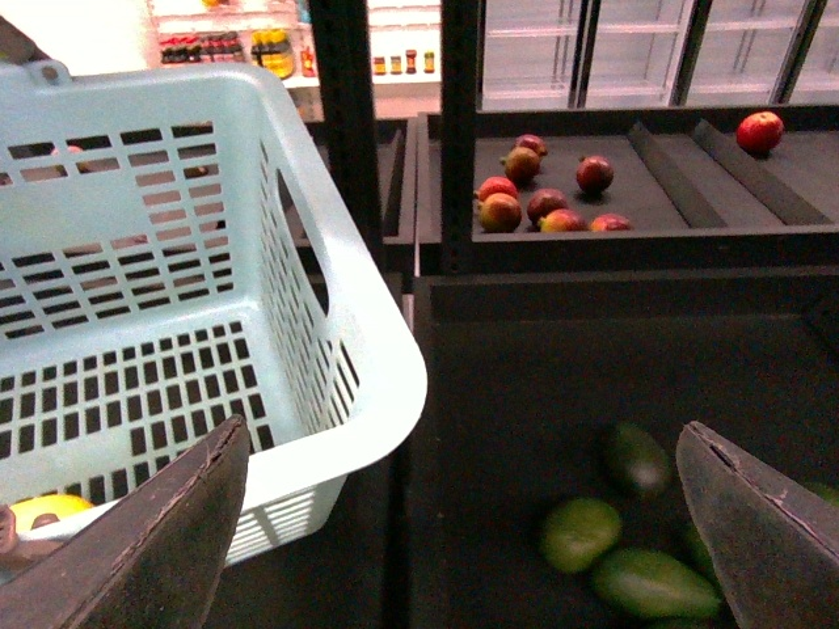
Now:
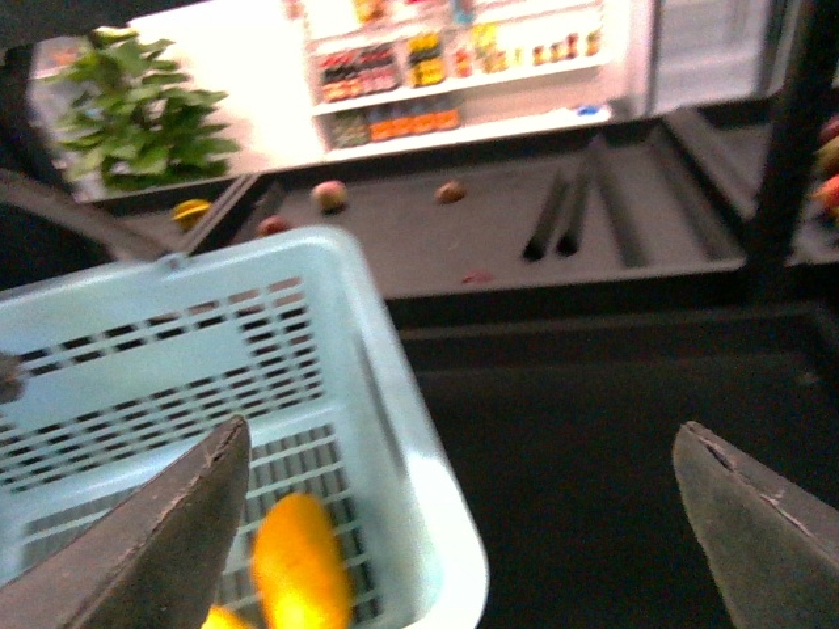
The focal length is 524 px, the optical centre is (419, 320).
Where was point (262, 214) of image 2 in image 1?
hidden
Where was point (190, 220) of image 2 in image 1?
hidden
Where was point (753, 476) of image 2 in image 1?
on the gripper
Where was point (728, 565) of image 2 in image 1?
on the gripper
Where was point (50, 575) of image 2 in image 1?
on the gripper
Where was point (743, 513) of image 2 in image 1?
on the gripper
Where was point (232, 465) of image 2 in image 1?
on the gripper
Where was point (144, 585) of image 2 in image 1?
on the gripper
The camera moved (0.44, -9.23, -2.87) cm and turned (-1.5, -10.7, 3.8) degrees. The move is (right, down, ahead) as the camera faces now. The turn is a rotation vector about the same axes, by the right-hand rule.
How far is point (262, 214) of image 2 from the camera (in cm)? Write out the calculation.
Match in image 1: hidden, so can't triangulate
Depth by eye: about 140.1 cm
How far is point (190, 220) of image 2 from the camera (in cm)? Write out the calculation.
Match in image 1: hidden, so can't triangulate
Depth by eye: about 144.8 cm
